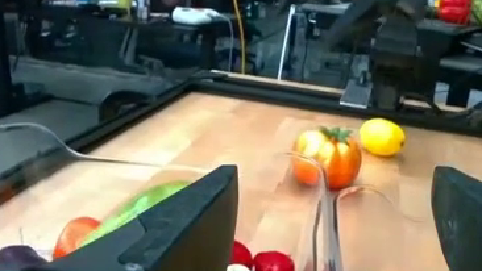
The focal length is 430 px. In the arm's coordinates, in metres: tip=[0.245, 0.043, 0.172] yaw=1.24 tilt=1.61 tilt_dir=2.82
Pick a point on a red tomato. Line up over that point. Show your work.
Red tomato: pixel (70, 230)
Where the gripper would land: below the image
Offset right in the image ≈ -0.166 m
Offset up in the image ≈ 0.169 m
Image right, in the arm's axes = (cos(yaw), sin(yaw)) = (cos(1.24), sin(1.24)) = (0.325, 0.946)
Image up, in the arm's axes = (-sin(yaw), cos(yaw)) = (-0.946, 0.325)
Move = offset right × image right + offset up × image up = -0.166 × (0.325, 0.946) + 0.169 × (-0.946, 0.325) = (-0.214, -0.102) m
New position = tip + move = (0.245, 0.043) + (-0.214, -0.102) = (0.031, -0.059) m
Length of the move = √((-0.214)² + (-0.102)²) = 0.237 m
Already lined up (within 0.02 m)? 0.237 ≥ 0.02, so no
